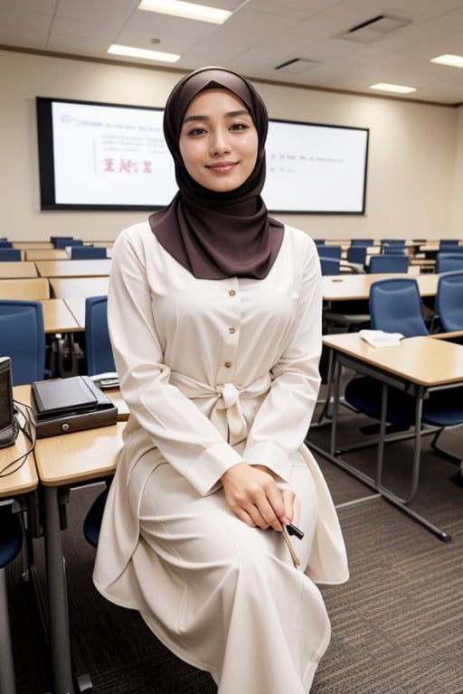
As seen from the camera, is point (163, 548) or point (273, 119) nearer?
point (163, 548)

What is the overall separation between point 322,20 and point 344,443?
519 centimetres

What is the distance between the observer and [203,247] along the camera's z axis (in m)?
1.37

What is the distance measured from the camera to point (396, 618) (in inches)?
72.7

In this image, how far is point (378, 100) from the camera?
1010 cm

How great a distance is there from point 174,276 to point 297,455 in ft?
1.88

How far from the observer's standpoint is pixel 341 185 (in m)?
10.0

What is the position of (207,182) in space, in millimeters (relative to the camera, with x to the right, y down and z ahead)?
(-58, -399, 1345)

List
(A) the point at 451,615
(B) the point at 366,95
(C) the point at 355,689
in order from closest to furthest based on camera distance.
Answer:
(C) the point at 355,689, (A) the point at 451,615, (B) the point at 366,95

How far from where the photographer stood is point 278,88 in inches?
359

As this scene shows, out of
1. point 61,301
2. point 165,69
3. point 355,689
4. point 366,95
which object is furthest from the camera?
point 366,95

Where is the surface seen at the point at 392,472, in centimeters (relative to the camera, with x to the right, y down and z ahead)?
(83, 65, 286)

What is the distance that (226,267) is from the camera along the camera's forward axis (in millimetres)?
1341

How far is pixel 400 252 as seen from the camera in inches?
325

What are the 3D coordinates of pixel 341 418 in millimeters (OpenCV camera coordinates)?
(717, 469, 3613)

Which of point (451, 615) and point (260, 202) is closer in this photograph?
point (260, 202)

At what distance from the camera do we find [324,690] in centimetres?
156

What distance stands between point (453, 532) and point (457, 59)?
7.65 metres

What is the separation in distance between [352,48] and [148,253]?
7.15 metres

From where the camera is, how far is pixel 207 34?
675cm

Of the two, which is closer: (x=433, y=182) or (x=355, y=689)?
(x=355, y=689)

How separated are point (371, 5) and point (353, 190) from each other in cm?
448

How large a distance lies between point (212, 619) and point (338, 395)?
6.55 ft
